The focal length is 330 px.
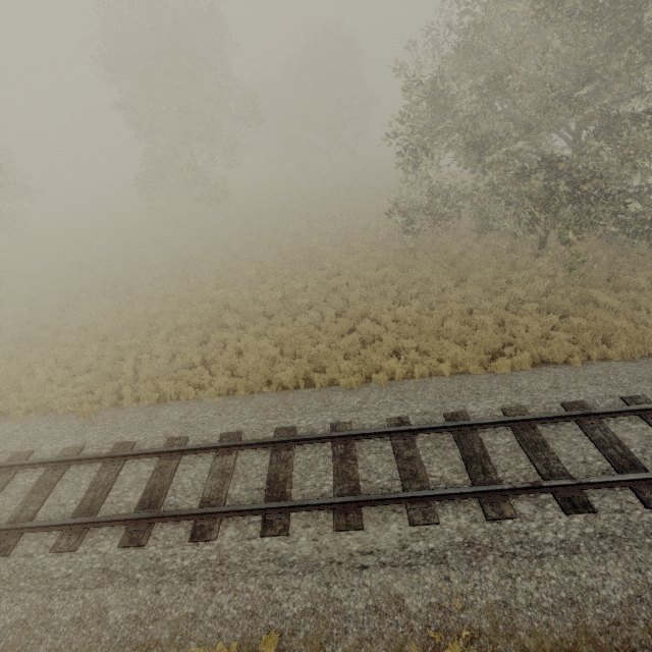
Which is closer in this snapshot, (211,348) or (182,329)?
(211,348)

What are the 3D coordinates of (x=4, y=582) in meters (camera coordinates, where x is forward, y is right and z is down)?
(6.07, -5.98, 4.77)

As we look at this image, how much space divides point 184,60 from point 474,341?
2630 cm

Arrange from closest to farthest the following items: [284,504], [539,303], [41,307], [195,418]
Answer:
1. [284,504]
2. [195,418]
3. [539,303]
4. [41,307]

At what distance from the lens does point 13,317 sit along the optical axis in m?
16.2

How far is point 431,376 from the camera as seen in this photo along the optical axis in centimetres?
971

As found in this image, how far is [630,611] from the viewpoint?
4.85m

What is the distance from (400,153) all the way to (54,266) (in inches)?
956

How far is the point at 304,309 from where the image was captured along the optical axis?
14.1 meters

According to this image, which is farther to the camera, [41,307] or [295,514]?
[41,307]

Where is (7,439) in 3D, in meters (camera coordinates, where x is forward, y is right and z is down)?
(9.20, -8.98, 3.20)

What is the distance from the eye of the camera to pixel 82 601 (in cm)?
574

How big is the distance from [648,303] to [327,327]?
37.0ft

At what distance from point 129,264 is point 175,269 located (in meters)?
4.17

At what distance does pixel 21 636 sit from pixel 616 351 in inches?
583

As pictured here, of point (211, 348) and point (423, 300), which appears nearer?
point (211, 348)

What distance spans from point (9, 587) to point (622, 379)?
46.5 feet

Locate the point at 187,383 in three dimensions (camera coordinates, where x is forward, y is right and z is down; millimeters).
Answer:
(11023, -4668, 1946)

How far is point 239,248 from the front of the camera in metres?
20.9

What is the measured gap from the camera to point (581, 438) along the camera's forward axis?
7051mm

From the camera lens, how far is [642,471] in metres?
6.28

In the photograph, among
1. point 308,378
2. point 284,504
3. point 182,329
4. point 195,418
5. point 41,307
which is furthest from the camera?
point 41,307

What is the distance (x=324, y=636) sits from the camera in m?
5.01
